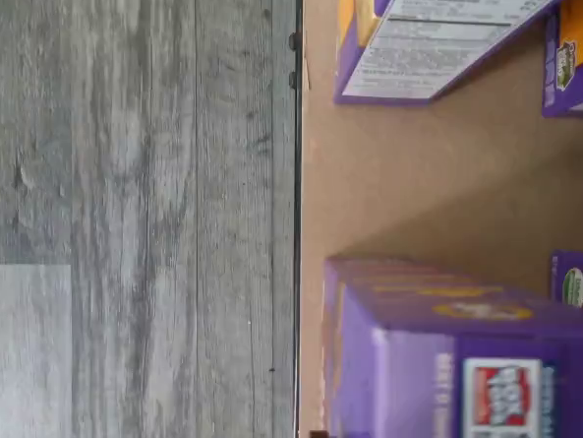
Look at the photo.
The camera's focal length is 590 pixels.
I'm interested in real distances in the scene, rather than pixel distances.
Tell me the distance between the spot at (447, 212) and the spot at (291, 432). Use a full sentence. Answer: In the real scene, the spot at (447, 212) and the spot at (291, 432) are separated by 0.172 m, point to point.
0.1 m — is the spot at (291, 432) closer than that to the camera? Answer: no
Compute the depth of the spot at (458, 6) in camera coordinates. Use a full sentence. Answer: The depth of the spot at (458, 6) is 0.161 m.
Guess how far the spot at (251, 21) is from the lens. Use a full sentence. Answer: Measured from the camera, the spot at (251, 21) is 0.370 m away.
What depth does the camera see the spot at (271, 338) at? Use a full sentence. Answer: In camera coordinates, the spot at (271, 338) has a depth of 0.369 m.
